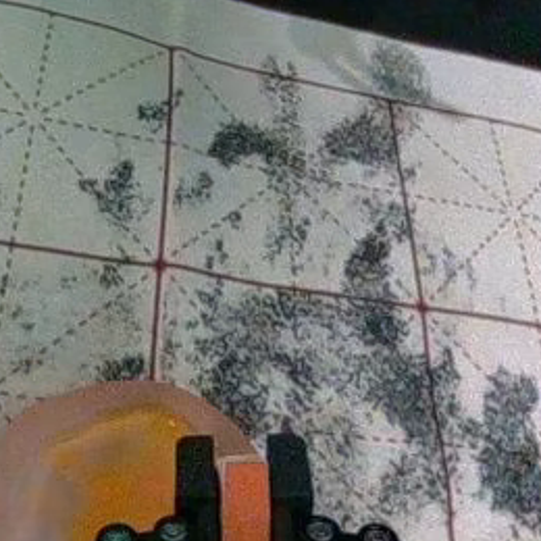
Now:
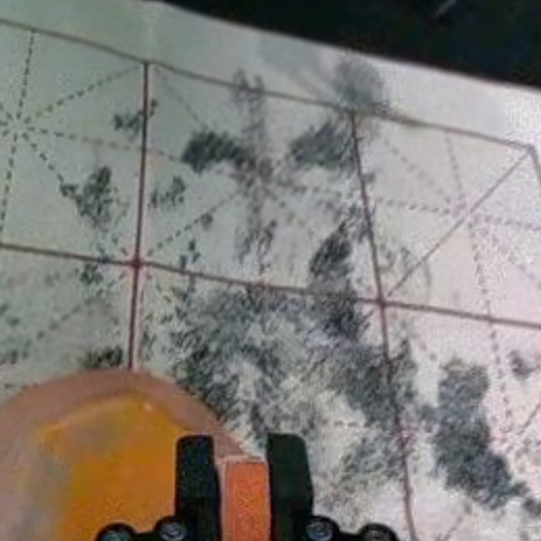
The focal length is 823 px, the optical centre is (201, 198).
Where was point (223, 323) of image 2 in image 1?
[253, 329]
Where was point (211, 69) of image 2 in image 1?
[240, 56]
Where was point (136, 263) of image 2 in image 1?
[159, 264]
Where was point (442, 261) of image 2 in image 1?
[487, 262]
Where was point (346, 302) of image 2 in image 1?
[384, 307]
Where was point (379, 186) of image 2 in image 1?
[419, 181]
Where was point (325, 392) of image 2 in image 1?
[362, 405]
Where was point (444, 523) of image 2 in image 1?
out of view
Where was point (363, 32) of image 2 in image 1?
[402, 16]
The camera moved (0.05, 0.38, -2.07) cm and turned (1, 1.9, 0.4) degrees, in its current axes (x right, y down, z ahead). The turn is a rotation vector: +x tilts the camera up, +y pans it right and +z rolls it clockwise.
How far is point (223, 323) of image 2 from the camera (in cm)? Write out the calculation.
Match in image 1: (253, 329)
Lens distortion: small
With the camera's turn undone = (253, 329) rotated by (-1, -1.9, -0.4) degrees = (227, 343)
Disparity in y = 343 - 323 = 20 px
Pixels from centre = 343 - 198 = 145 px
Depth = (focal length · move down - pixels from centre · move ahead) / disparity = (823 · 0.38 - 145 · (-2.07)) / 20 = (312.74 - (-300.15)) / 20 = 612.89 / 20 = 30.6 cm
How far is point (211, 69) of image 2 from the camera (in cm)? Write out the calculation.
Match in image 1: (240, 56)
Lens distortion: small
With the camera's turn undone = (240, 56) rotated by (-1, -1.9, -0.4) degrees = (212, 71)
Disparity in y = 71 - 69 = 2 px, too small to triangulate
Depth by eye ≈ 36.7 cm
